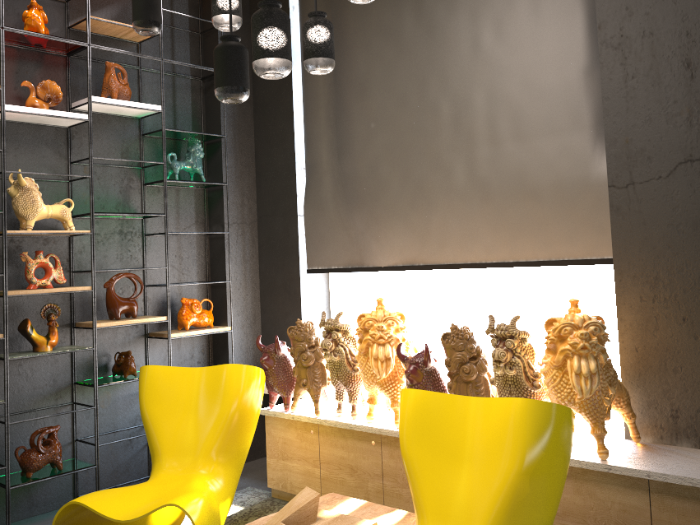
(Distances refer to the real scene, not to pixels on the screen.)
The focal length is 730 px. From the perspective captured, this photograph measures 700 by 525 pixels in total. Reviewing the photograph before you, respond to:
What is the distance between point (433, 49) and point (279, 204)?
162 cm

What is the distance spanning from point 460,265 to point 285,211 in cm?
151

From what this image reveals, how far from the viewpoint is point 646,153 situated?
3.16m

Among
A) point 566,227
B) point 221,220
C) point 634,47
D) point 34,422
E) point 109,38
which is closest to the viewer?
point 634,47

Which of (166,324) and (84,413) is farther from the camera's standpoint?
(166,324)

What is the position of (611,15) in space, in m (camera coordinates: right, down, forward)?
(1.20, -1.13, 3.24)

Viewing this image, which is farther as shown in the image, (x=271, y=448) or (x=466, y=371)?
(x=271, y=448)

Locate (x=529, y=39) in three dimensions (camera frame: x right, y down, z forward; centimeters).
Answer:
(95, -118, 377)

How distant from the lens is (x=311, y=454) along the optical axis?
13.6ft

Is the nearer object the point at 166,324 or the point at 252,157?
the point at 166,324

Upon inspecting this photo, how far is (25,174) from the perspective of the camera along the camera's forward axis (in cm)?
432

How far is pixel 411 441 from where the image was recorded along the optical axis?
2.69 meters

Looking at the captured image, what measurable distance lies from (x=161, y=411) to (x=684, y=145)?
2757 mm

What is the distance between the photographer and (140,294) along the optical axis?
4.64 metres

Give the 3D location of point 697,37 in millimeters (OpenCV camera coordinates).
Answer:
(1472, -952, 2988)

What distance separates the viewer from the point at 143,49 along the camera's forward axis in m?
4.89

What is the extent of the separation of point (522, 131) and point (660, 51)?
2.87 ft

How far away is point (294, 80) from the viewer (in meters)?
5.05

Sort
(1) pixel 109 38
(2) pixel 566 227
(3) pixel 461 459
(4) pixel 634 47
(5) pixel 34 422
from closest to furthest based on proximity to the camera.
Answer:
1. (3) pixel 461 459
2. (4) pixel 634 47
3. (2) pixel 566 227
4. (5) pixel 34 422
5. (1) pixel 109 38

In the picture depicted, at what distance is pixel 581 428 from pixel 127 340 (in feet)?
9.39

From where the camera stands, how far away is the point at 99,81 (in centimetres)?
466

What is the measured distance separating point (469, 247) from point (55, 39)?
2.67 metres

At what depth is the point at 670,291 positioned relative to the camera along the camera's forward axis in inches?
123
